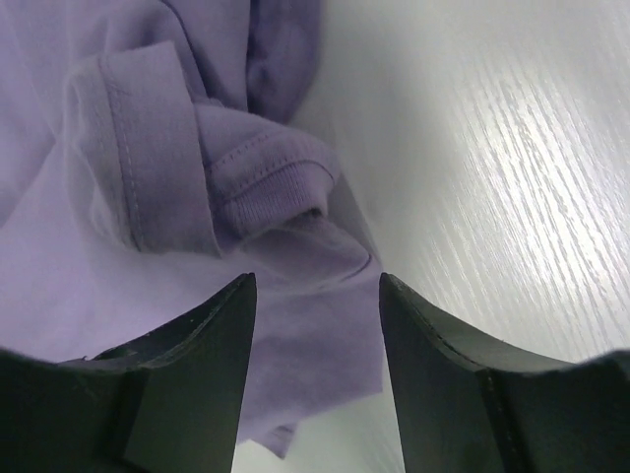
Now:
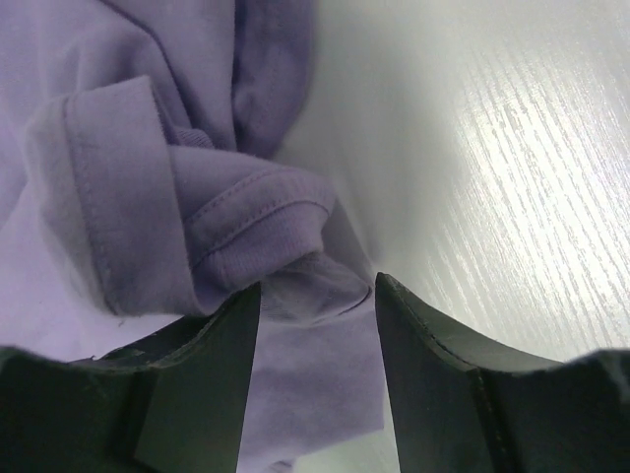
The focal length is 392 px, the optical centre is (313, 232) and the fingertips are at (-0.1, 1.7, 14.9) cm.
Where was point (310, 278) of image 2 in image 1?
[314, 241]
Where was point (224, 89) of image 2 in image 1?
[240, 61]
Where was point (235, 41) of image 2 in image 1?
[251, 18]
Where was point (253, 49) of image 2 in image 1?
[266, 27]
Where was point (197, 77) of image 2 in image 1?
[214, 50]
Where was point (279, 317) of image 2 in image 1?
[284, 284]
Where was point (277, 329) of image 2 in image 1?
[280, 297]
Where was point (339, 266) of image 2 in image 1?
[341, 232]
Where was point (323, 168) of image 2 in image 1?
[329, 141]
